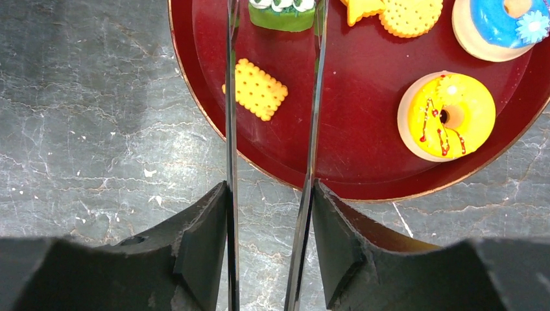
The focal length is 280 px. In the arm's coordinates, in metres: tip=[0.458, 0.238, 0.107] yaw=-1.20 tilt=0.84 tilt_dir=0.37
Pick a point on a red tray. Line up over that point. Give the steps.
Red tray: pixel (369, 168)
Where the gripper would land: (271, 173)
Error right in the image ≈ 0.082 m
Error up in the image ≈ 0.001 m
Image right, in the arm's axes = (cos(yaw), sin(yaw)) = (cos(-1.20), sin(-1.20)) = (0.362, -0.932)
Image up, in the arm's axes = (-sin(yaw), cos(yaw)) = (0.932, 0.362)
Move = error right × image right + error up × image up = 0.082 × (0.362, -0.932) + 0.001 × (0.932, 0.362) = (0.031, -0.076) m
Goal = tip + move = (0.458, 0.238) + (0.031, -0.076) = (0.489, 0.162) m
Distance to move = √(0.031² + (-0.076)²) = 0.082 m
Lined up before the move (within 0.02 m)? 0.082 ≥ 0.02, so no
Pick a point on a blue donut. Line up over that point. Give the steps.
Blue donut: pixel (495, 24)
Where the gripper would land: (271, 173)
Error right in the image ≈ 0.158 m
Error up in the image ≈ 0.107 m
Image right, in the arm's axes = (cos(yaw), sin(yaw)) = (cos(-1.20), sin(-1.20)) = (0.362, -0.932)
Image up, in the arm's axes = (-sin(yaw), cos(yaw)) = (0.932, 0.362)
Move = error right × image right + error up × image up = 0.158 × (0.362, -0.932) + 0.107 × (0.932, 0.362) = (0.157, -0.109) m
Goal = tip + move = (0.458, 0.238) + (0.157, -0.109) = (0.615, 0.129) m
Distance to move = √(0.157² + (-0.109)²) = 0.191 m
Lined up before the move (within 0.02 m)? 0.191 ≥ 0.02, so no
